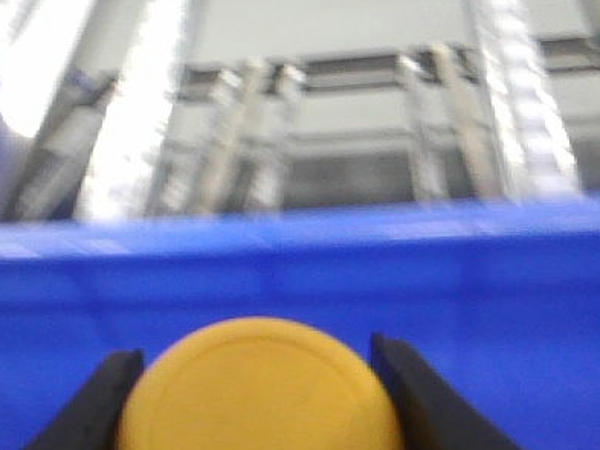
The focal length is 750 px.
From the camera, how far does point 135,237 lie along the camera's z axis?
0.880 ft

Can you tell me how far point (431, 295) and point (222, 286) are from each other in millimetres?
76

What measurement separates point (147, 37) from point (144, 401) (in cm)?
63.7

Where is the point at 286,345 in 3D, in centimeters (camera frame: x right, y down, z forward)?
(-0.2, 1.5, 9.7)

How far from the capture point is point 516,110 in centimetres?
54.6

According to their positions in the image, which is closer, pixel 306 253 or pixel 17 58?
pixel 306 253

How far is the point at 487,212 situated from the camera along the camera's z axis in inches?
10.27

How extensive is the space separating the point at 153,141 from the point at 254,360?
0.484 m

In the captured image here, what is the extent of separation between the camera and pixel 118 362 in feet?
0.347

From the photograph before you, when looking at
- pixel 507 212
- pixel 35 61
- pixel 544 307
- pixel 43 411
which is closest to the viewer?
pixel 507 212

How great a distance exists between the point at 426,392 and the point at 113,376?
41 millimetres

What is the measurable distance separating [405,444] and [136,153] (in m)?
0.476

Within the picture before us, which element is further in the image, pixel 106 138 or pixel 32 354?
pixel 106 138

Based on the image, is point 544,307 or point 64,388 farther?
point 64,388

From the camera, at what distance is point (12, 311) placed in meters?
0.292

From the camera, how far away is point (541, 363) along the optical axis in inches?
12.16

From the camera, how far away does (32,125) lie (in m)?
0.569

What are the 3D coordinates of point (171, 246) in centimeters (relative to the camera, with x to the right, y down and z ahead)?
(-4.5, 0.8, 26.4)

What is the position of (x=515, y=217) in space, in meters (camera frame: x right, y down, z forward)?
(0.072, -0.003, 0.258)

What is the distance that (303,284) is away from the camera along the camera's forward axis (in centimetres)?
27.4

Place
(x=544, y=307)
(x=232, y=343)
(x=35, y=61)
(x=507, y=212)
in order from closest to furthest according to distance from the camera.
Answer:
(x=232, y=343), (x=507, y=212), (x=544, y=307), (x=35, y=61)

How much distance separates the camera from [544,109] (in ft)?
1.785

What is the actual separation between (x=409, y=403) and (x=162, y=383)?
0.031m
